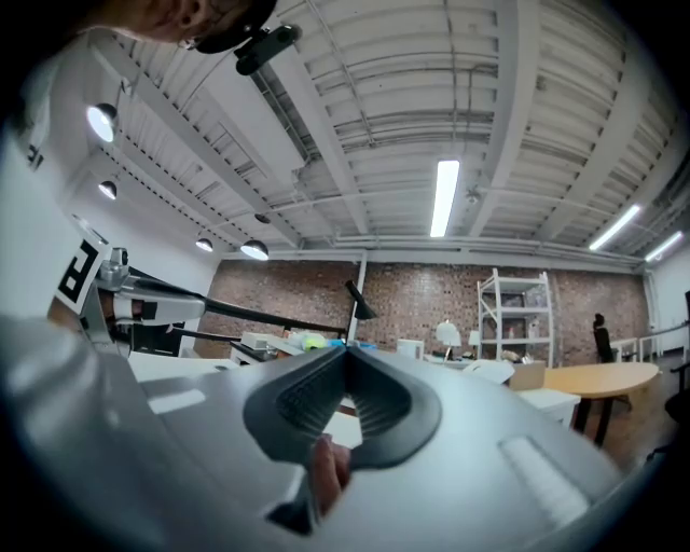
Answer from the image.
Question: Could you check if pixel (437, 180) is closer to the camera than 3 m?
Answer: Yes.

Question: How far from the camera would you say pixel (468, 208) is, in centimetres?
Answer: 211.8 cm.

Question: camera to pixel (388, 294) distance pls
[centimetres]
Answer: 287.1 cm.

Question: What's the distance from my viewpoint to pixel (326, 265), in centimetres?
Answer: 361.4 cm.

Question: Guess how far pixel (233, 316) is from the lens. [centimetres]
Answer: 96.3 cm.

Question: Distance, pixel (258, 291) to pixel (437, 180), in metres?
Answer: 4.449 m.

